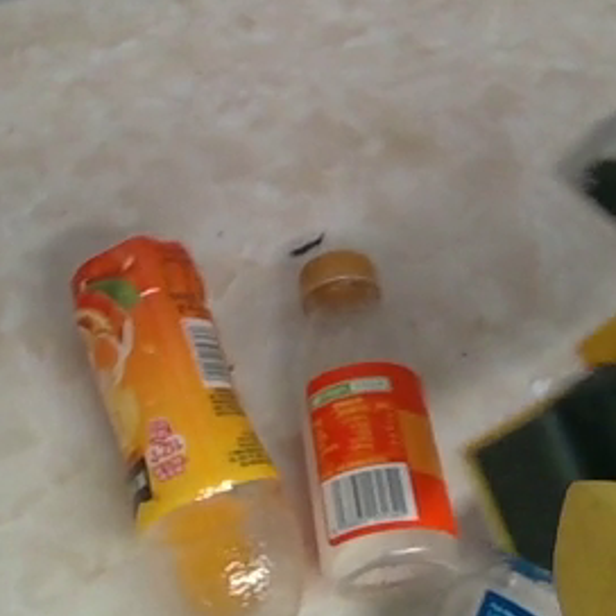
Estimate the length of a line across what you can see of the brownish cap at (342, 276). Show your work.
True size ≈ 3.8 cm
Edge pixels: (299, 279), (376, 275)
Size in pixels = √((376 − 299)² + (279 − 275)²) = 77 px
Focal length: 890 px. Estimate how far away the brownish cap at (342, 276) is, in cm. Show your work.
Depth = focal length × true size ÷ size in pixels = 890 × 3.8 ÷ 77 = 43.9 cm
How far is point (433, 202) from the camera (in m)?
0.53
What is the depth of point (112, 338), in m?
0.39
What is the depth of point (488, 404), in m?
0.45
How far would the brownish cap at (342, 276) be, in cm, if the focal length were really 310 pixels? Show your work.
Depth = focal length × true size ÷ size in pixels = 310 × 3.8 ÷ 77 = 15.3 cm
